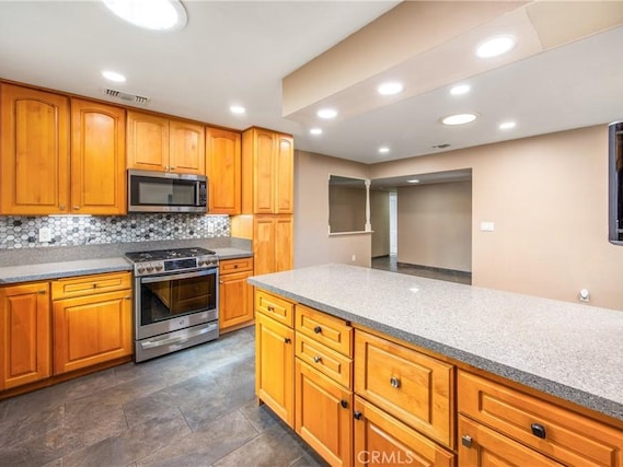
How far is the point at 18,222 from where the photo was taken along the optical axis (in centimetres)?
265

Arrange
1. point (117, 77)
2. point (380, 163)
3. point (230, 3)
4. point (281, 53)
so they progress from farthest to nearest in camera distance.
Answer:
point (380, 163) > point (117, 77) > point (281, 53) > point (230, 3)

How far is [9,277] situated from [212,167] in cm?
196

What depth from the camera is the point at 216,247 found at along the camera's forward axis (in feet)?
12.7

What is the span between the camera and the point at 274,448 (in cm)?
174

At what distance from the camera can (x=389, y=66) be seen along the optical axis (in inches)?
60.5

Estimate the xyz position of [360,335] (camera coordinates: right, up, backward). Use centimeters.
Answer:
(22, -45, -131)

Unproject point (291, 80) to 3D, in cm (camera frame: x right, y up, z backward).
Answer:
(-14, 112, -218)

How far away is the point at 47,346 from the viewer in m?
2.36

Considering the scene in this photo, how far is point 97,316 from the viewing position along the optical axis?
8.43ft

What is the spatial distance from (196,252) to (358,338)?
8.14 feet

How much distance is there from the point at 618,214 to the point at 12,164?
377 centimetres

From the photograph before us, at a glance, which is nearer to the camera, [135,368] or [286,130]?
[135,368]

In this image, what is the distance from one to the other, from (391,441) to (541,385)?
68cm

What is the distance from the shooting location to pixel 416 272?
6706 mm

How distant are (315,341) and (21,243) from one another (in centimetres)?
281

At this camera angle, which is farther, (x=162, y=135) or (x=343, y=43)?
(x=162, y=135)

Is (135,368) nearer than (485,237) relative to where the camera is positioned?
Yes

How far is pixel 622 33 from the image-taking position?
1603 millimetres

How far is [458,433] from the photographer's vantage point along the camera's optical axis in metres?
0.99

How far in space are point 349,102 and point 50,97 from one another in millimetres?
2514

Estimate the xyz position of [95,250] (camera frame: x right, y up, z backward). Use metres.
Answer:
(-2.11, -0.17, -3.00)

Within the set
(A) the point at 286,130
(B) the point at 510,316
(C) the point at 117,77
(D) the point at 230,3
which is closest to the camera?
(B) the point at 510,316
